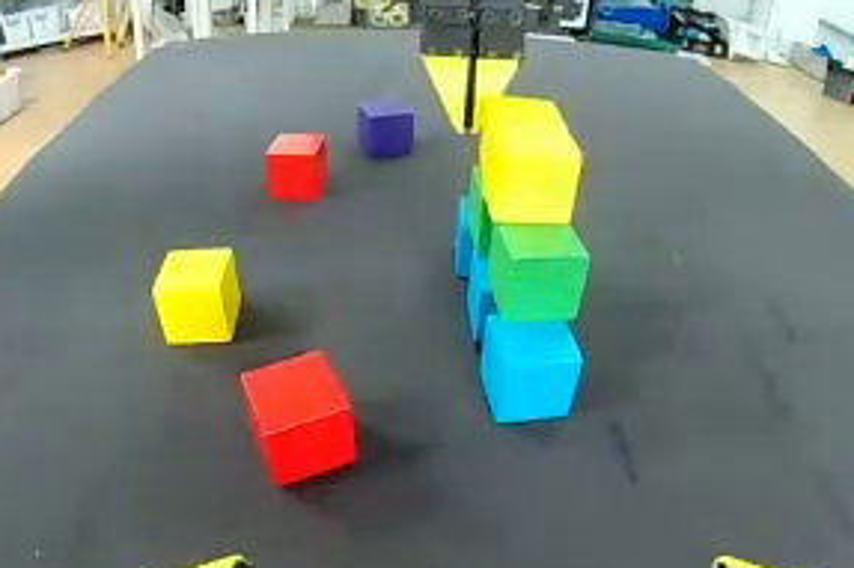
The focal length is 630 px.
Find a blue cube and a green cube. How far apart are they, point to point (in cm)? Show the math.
Blue cube: pixel (528, 367), depth ≈ 22.3 cm
Green cube: pixel (540, 263), depth ≈ 21.9 cm
Offset in the image plane ≈ 3.7 cm
Depth offset = 22.3 - 21.9 = 0.4 cm
Total distance = sqrt(offset in the image plane^2 + depth offset^2) = sqrt(3.7^2 + 0.4^2) = 3.7 cm
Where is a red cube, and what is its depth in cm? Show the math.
Location: (296, 397)
Opposite edges: (283, 360), (321, 473)
Size in the image = sqrt((321 - 283)^2 + (473 - 360)^2) = 119 px
Real size ≈ 4.0 cm
Depth = focal length * real size / size in the image = 630 * 4.0 / 119 = 21.2 cm
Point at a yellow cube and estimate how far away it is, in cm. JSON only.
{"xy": [197, 286], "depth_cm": 23.3}
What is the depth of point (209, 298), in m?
0.236
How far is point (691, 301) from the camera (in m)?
0.314
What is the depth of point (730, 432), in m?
0.247
